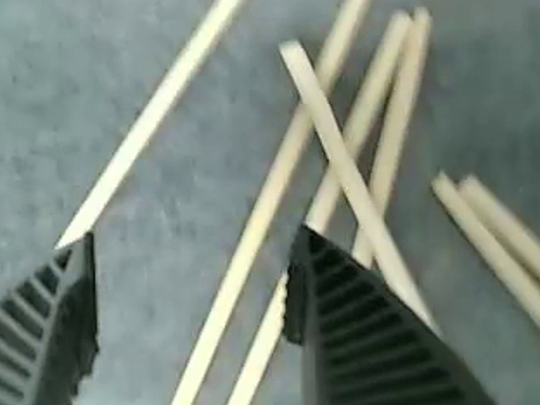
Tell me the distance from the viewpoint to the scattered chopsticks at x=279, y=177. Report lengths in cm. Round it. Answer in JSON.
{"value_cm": 22}

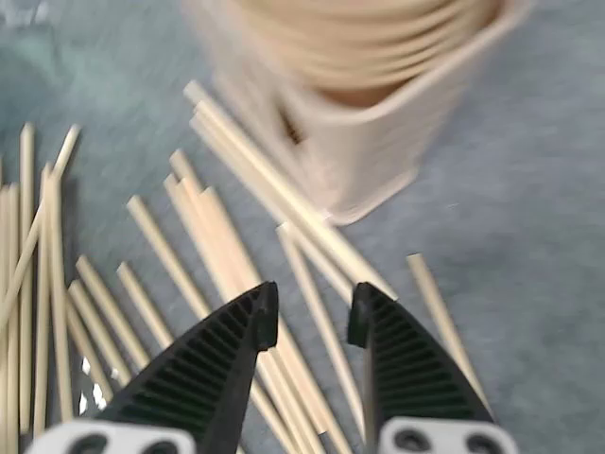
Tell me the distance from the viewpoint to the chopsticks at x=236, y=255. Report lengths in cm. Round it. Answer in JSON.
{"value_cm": 27}

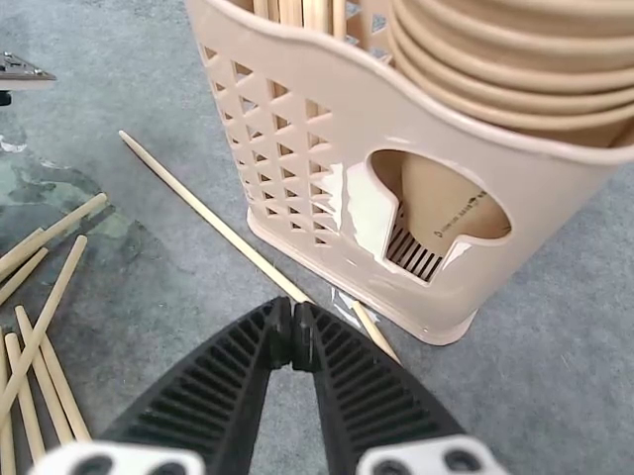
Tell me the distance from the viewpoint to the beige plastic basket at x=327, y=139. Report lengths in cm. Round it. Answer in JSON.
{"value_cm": 15}

